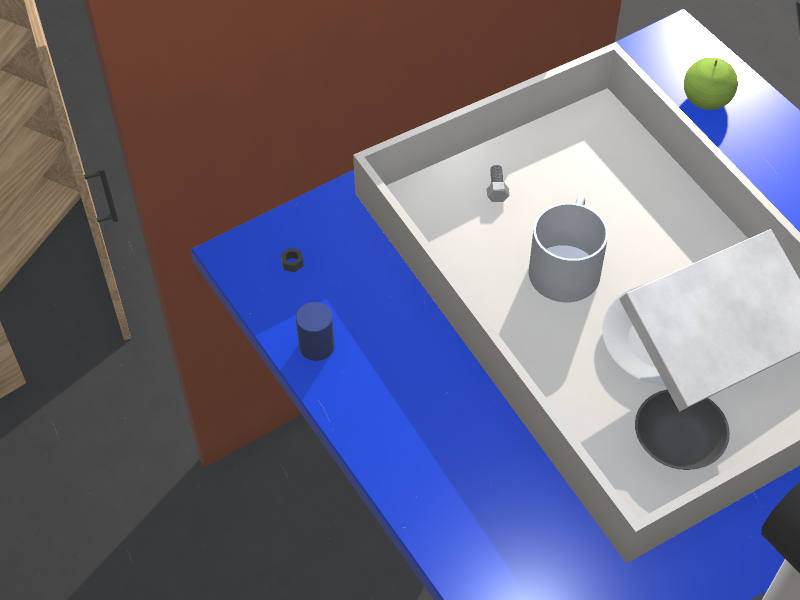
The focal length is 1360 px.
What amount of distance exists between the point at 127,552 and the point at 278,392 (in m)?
0.369

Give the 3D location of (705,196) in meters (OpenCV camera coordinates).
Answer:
(0.393, -0.133, 1.751)

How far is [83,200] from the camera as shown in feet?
7.283

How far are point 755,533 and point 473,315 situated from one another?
1.281 ft

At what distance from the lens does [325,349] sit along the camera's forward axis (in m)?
1.595

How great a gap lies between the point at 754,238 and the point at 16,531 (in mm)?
1371

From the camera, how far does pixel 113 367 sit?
2513 millimetres

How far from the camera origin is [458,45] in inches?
77.14

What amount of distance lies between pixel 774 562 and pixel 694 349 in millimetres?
247

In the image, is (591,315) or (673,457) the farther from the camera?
(591,315)

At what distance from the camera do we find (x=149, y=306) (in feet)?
8.511

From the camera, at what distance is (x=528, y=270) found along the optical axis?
1.682 m

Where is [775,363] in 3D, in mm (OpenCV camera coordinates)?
(428, 72, 1551)

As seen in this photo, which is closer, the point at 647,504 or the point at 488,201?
the point at 647,504

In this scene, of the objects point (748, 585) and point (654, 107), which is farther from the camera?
point (654, 107)

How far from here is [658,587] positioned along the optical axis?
4.715 feet

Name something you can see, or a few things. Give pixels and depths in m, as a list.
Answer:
- nut [290,255]: 1.694 m
- mug [570,241]: 1.692 m

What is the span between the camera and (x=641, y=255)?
5.561ft
